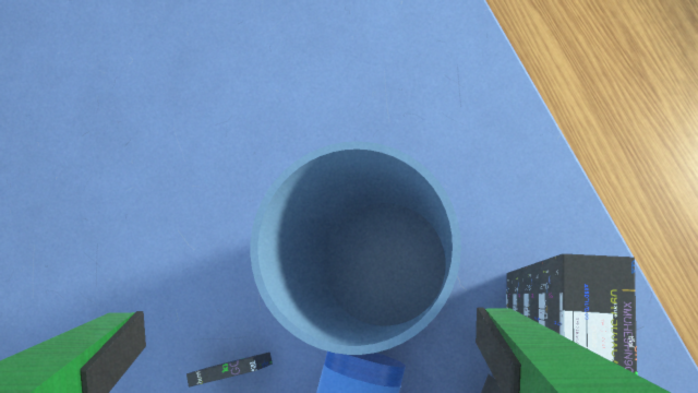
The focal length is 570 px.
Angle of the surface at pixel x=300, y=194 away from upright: 0 degrees
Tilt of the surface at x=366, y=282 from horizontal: 0 degrees
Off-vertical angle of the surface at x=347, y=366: 72 degrees
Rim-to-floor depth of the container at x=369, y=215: 7 in
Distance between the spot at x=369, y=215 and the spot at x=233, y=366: 7 in
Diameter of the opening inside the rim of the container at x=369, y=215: 4 in
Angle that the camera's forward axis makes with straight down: 13 degrees
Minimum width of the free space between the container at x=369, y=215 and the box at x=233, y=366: 3 in
